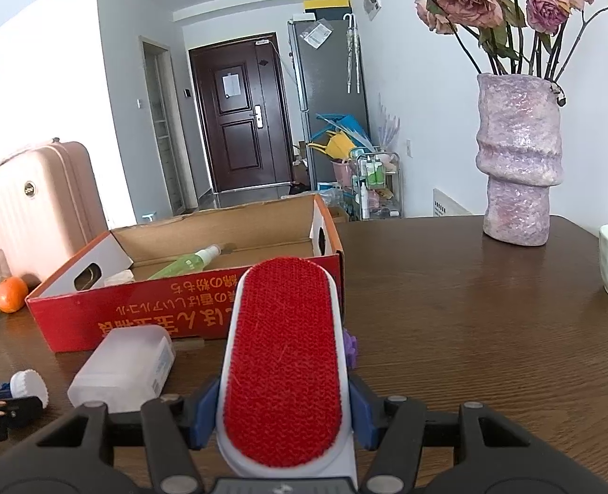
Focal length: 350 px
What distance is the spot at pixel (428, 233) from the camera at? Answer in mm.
The camera is 513 millimeters from the spot at pixel (428, 233).

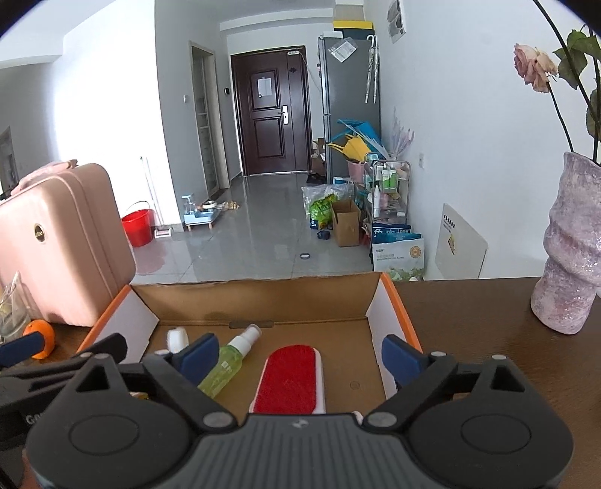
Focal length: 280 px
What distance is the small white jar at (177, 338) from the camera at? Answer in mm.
The camera is 310 millimeters from the small white jar at (177, 338).

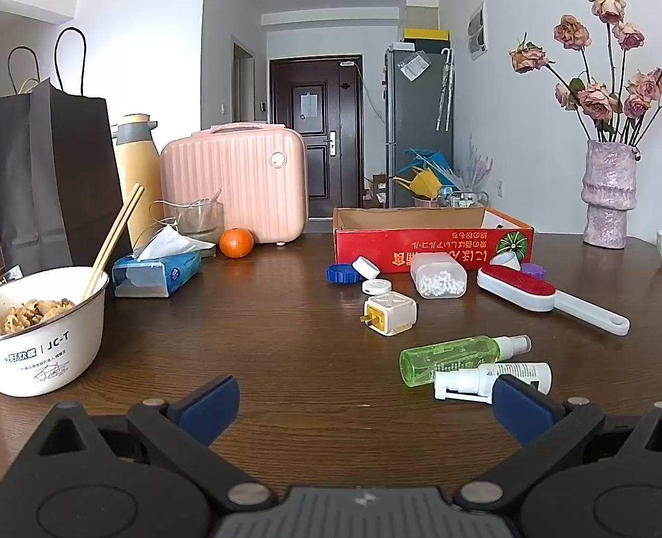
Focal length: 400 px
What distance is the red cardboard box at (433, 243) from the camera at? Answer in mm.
The camera is 603 millimeters from the red cardboard box at (433, 243).

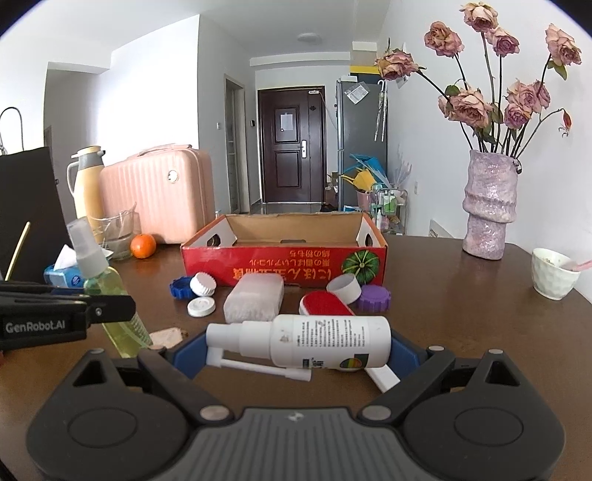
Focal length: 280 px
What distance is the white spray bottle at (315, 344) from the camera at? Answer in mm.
The camera is 121 millimeters from the white spray bottle at (315, 344).

